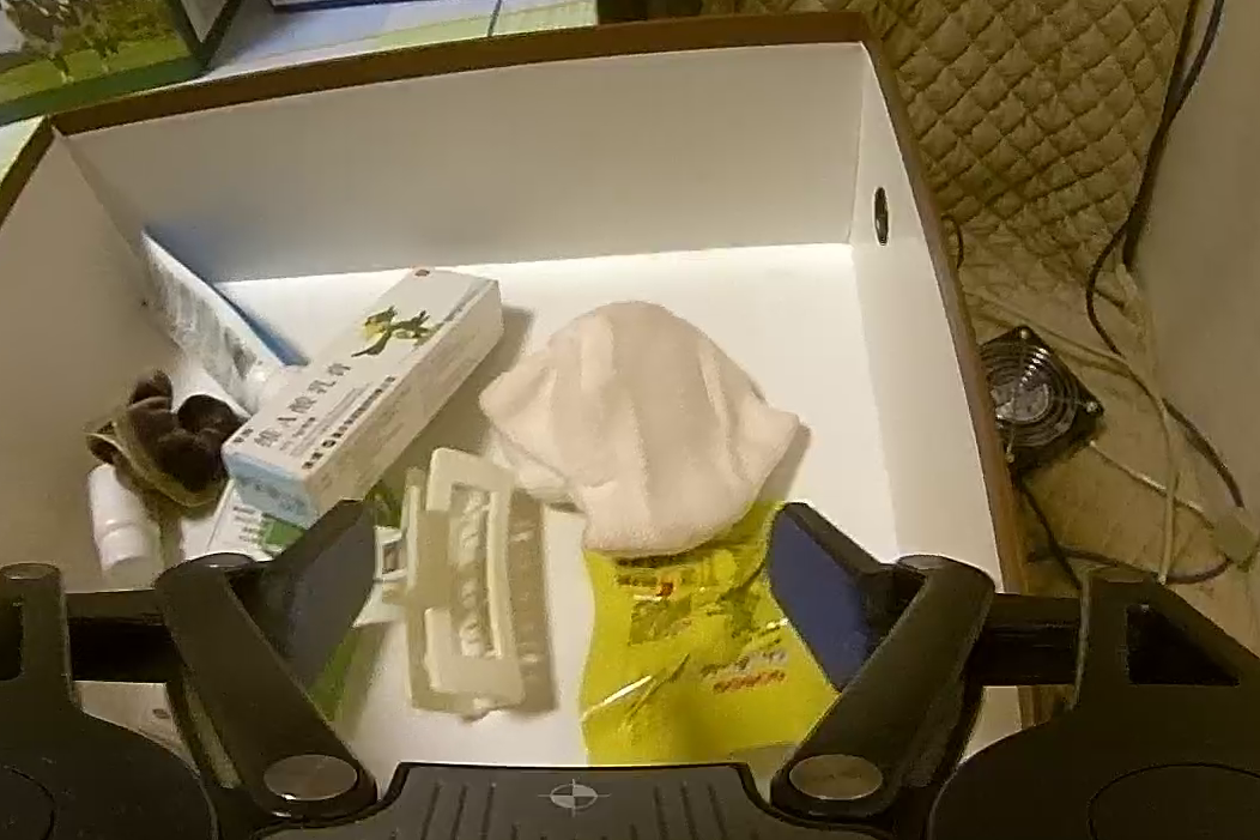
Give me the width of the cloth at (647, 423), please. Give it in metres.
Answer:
0.088 meters.
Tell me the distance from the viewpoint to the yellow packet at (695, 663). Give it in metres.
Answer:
0.246 meters.
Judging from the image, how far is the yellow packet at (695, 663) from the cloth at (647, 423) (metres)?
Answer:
0.078 meters.
